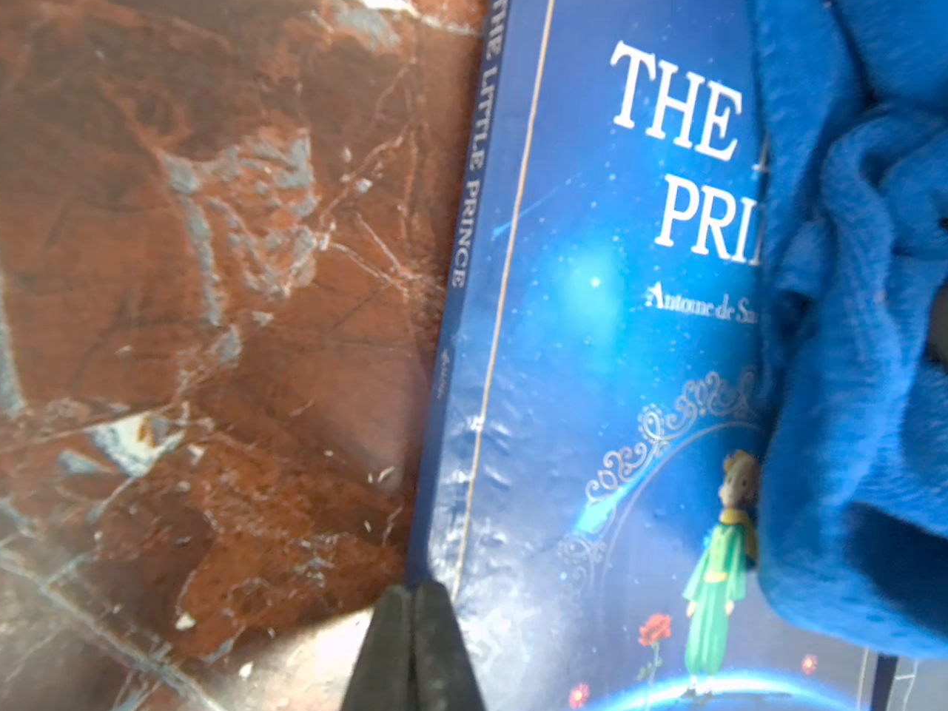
If the blue cloth located at (941,4) were shoved to the left across the picture, would it head toward the middle or the edge?
The middle.
If the camera wanted to lean toward the blue cloth located at (941,4), which way would it lean, left or right?
Right.
